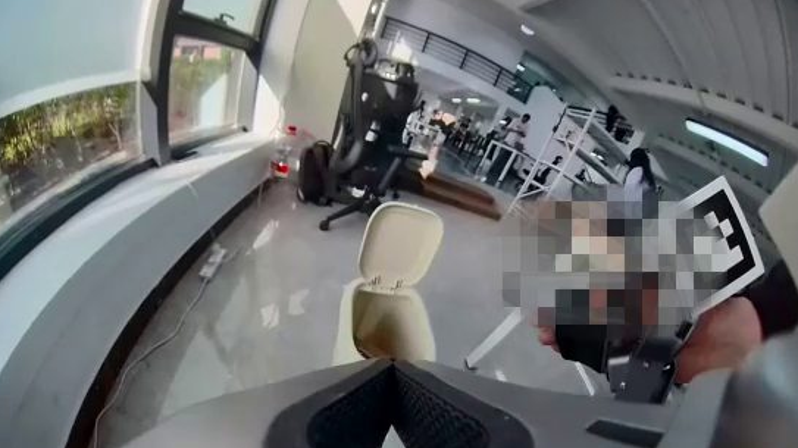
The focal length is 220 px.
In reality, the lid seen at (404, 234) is 182 millimeters wide.
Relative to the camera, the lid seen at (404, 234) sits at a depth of 537 millimeters.
